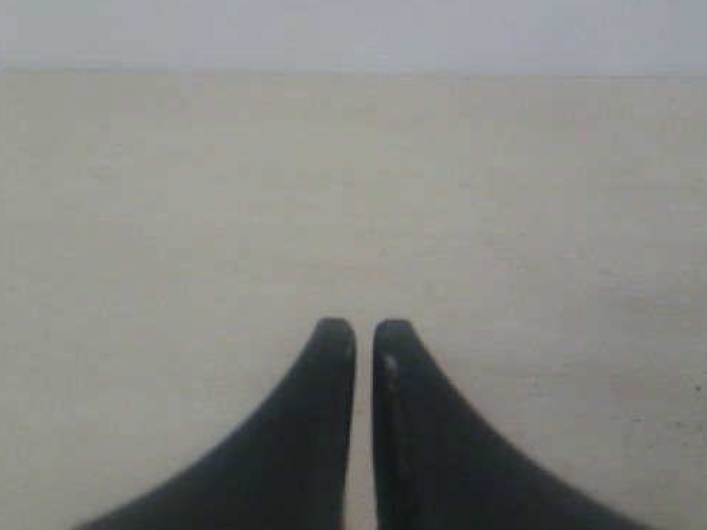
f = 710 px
Q1. Guess how far the point at (579, 356) is from the lens.
A1. About 35.8 cm.

Q2. How far does the camera sit from the point at (479, 395)?
A2. About 34.4 cm.

Q3. what is distance of the point at (398, 273) to the camera
A3. About 42.1 cm.

Q4. How far off is the point at (553, 359) from the point at (485, 150)?
A4. About 21.9 cm.

Q5. Along the viewing direction, how far away is the point at (280, 250)?
A5. About 45.0 cm.

